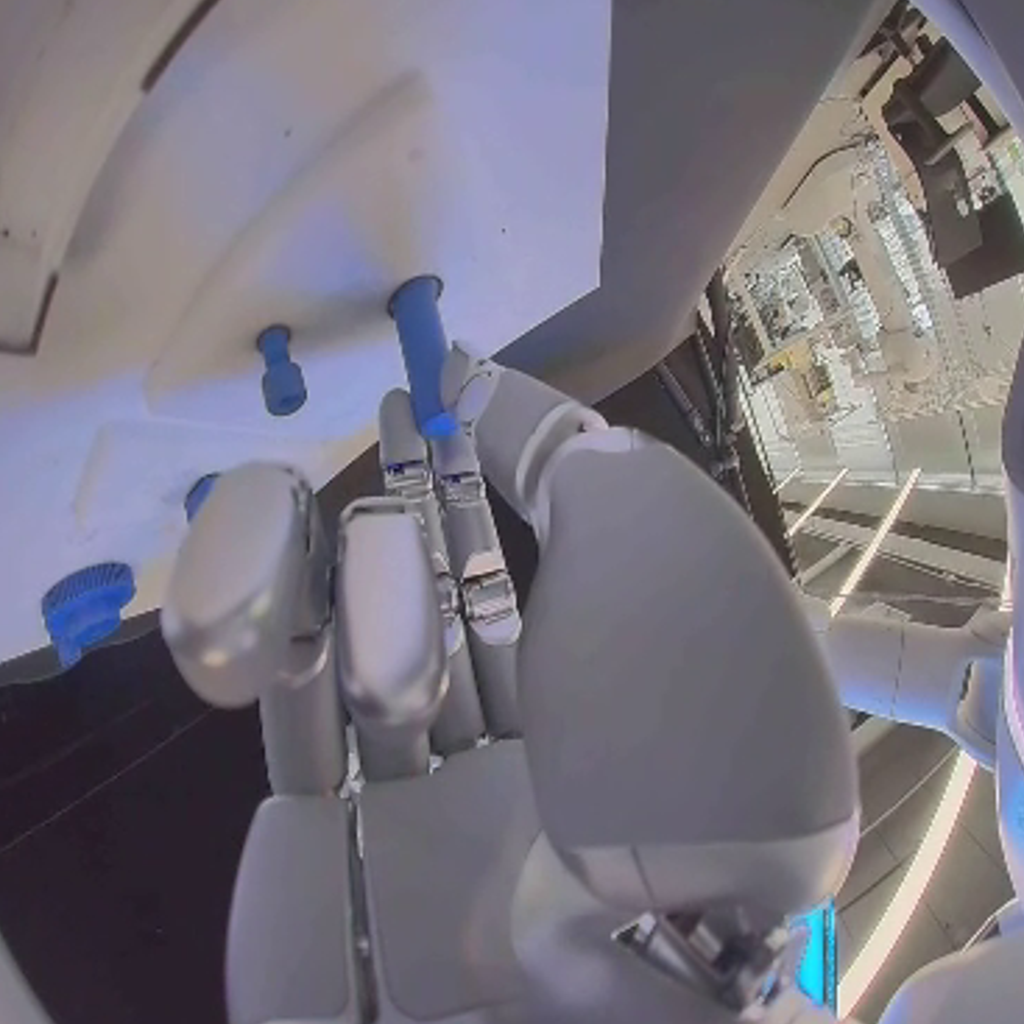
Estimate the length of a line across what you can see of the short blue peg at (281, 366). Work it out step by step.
Physical span ≈ 2.4 cm
Endpoints: (277, 324), (287, 416)
Span in pixels = √((287 − 277)² + (416 − 324)²) = 93 px
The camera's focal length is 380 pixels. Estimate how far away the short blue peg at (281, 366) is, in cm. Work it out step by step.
Distance = focal length × physical span / span in pixels = 380 × 2.4 / 93 = 9.8 cm
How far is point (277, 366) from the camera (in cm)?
9.2
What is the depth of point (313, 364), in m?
0.123
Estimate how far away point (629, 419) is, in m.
0.663
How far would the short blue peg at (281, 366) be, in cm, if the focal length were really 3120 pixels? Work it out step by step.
Distance = focal length × physical span / span in pixels = 3120 × 2.4 / 93 = 80.5 cm
